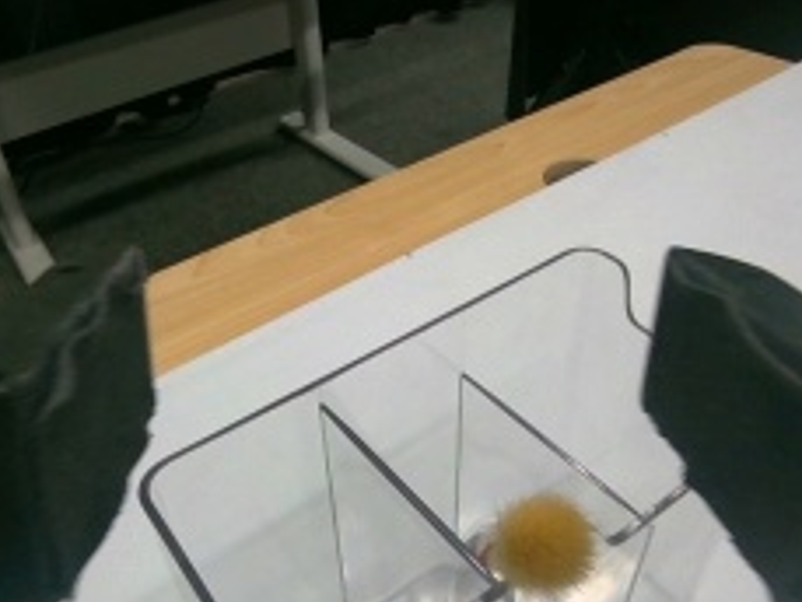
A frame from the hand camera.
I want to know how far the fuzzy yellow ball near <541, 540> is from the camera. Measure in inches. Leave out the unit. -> 3.5
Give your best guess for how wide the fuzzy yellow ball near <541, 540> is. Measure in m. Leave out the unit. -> 0.012
